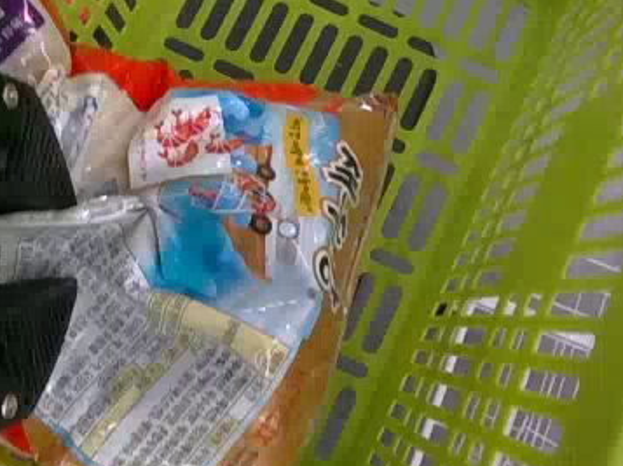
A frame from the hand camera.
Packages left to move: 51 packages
What's the distance from my viewpoint to the surface at <168, 156>? Roughly is fine.
Answer: 8 inches
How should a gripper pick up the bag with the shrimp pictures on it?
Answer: Pinch a fold of the bag gently but firmly and lift slowly so that the plastic doesn't tear.
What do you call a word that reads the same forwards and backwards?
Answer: A word that reads the same in both directions is called a palindrome.
For this image, determine the depth of the tan snack bag @ <180, 391>. Roughly is fine.
Answer: 7 inches
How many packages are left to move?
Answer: There are 51 packages left to move.
Compute the norm of the vector from the surface at <159, 452> to the surface at <168, 156>. Roughly is fine.
Answer: 3 inches
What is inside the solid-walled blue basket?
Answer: The basket is actually green with slotted walls, and it holds packaged goods.
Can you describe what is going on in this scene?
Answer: A black two-fingered gripper is at the left edge, over a green plastic basket with slotted sides. Inside the basket are several packaged goods, including a large bag printed with Korean text and pictures of red shrimp. A bright red item and other plastic packaging show near the upper left.
